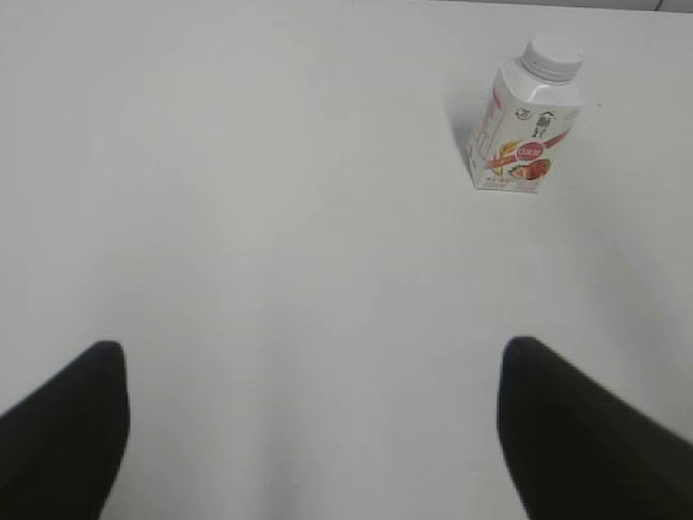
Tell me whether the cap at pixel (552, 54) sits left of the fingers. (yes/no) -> No
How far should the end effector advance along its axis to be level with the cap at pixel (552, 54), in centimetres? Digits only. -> 34.5
